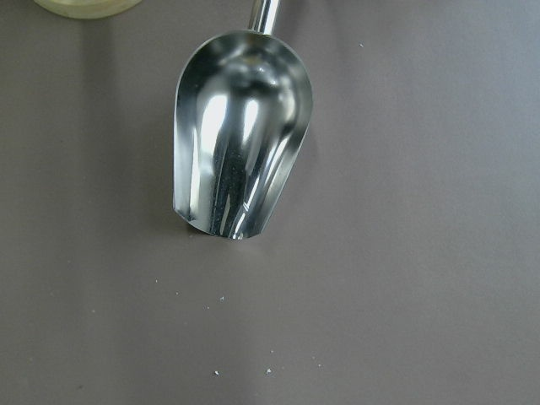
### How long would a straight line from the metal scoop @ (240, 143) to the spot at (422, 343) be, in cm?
20.0 cm

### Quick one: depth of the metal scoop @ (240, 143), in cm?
28.4 cm

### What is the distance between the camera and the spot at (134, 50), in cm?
32.0 cm

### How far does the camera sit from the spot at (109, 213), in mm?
310 mm

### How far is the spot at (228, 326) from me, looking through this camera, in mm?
298 mm

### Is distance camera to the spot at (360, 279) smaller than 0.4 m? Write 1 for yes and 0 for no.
1

